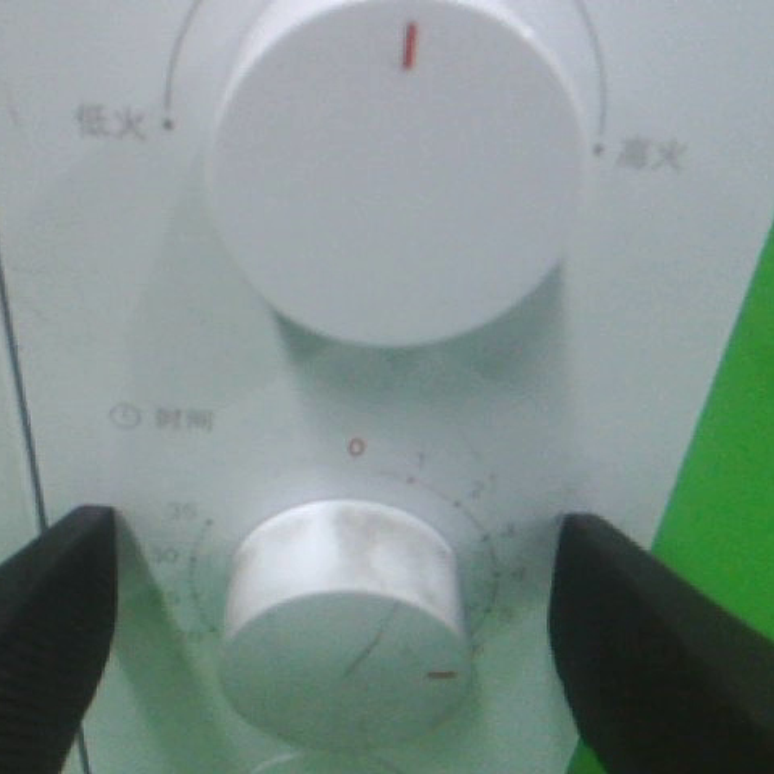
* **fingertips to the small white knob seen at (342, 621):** 11 mm
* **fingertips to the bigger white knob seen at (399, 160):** 66 mm
